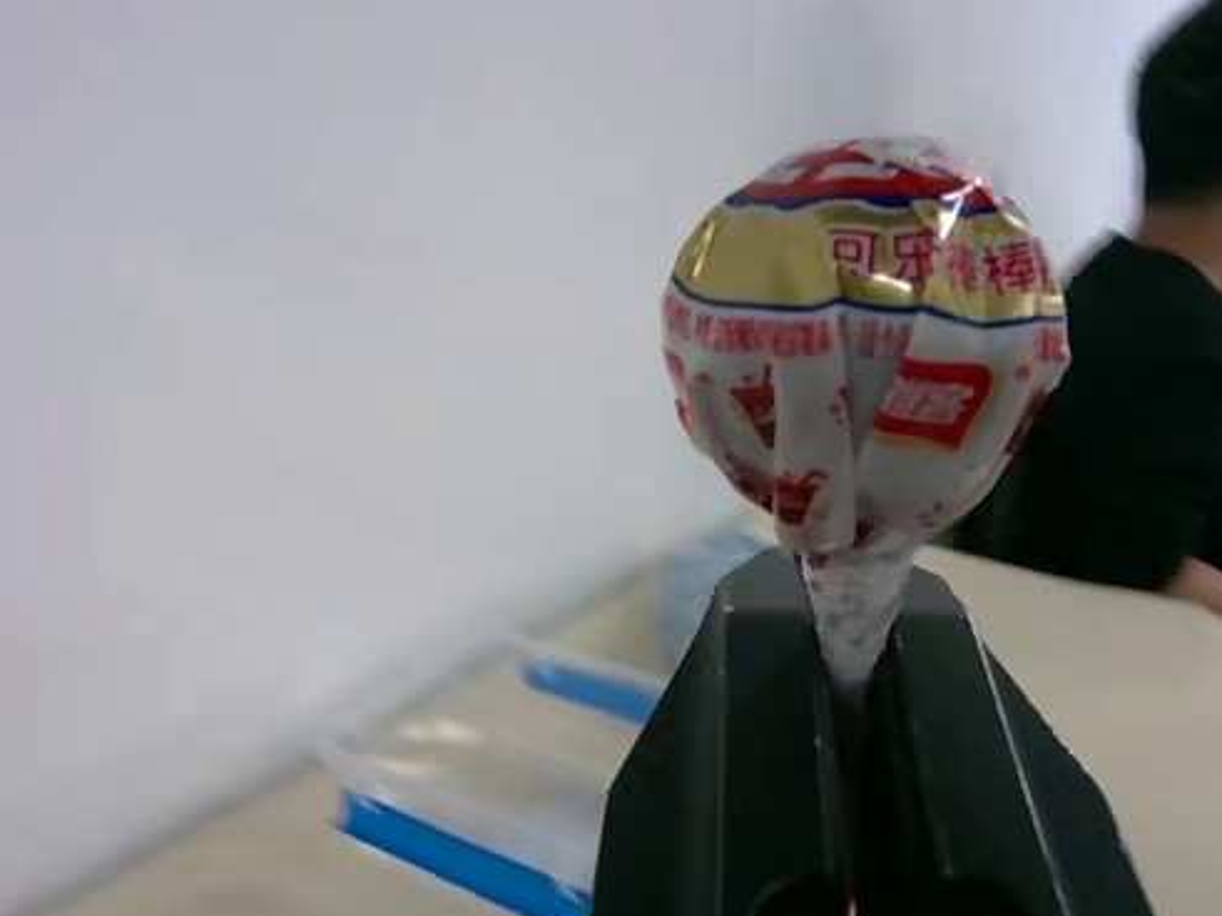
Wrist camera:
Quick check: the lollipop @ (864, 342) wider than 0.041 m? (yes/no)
no

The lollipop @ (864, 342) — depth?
Roughly 0.067 m from the viewpoint.

